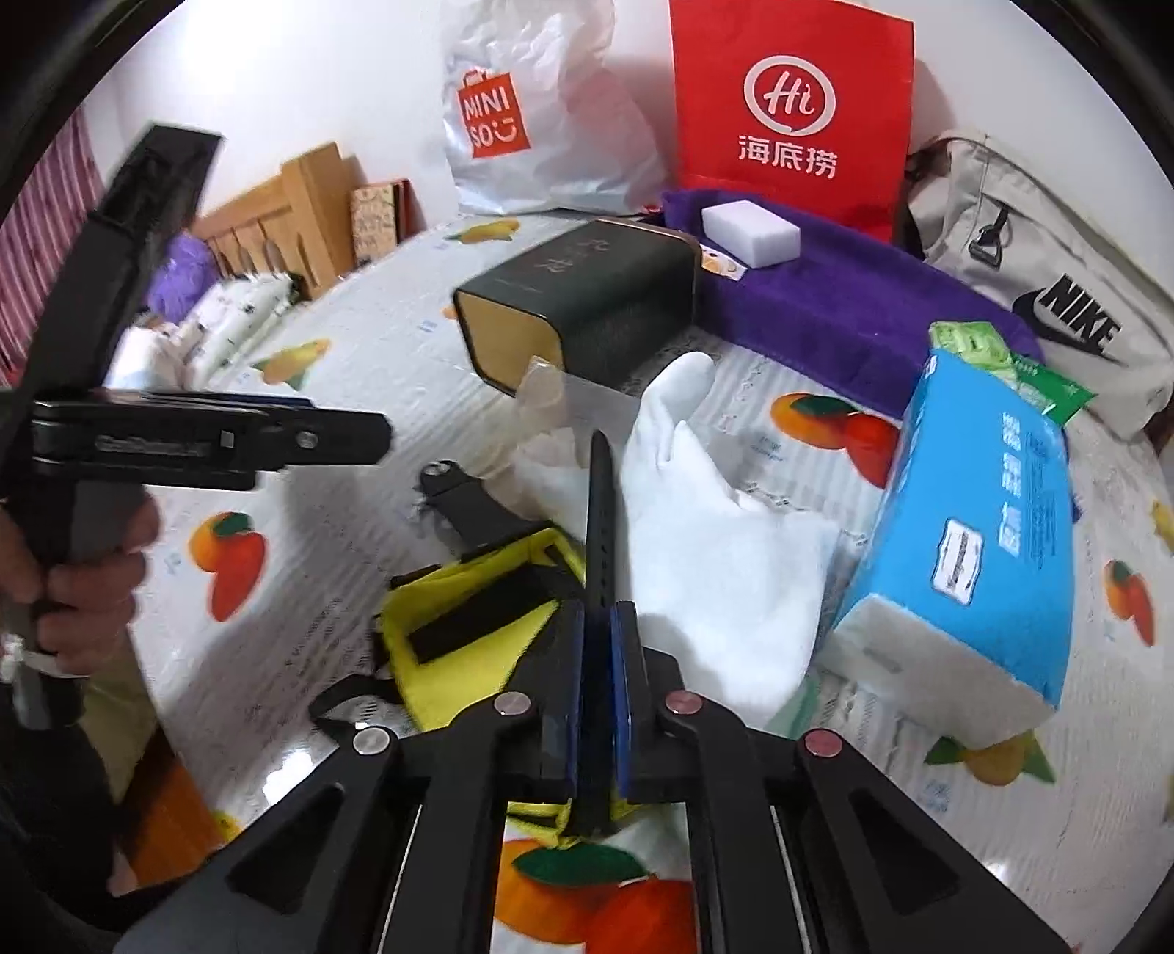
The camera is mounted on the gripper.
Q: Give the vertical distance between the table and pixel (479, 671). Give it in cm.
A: It's 1.9 cm up.
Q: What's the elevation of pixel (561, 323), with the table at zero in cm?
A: Its height is 5.7 cm.
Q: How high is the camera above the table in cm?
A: It's 15.6 cm up.
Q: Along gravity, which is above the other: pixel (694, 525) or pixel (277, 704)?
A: It's pixel (694, 525).
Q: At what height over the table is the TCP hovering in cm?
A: The drop is 3.1 cm.
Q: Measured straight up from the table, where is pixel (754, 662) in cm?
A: It's 4.1 cm up.
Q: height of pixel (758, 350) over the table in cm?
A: Its height is 0.0 cm.
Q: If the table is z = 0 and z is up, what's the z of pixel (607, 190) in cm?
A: Its height is 3.6 cm.
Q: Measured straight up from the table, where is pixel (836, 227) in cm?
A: Its height is 3.8 cm.
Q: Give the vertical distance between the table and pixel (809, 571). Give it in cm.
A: Its height is 4.7 cm.
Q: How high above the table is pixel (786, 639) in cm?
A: Its height is 4.3 cm.
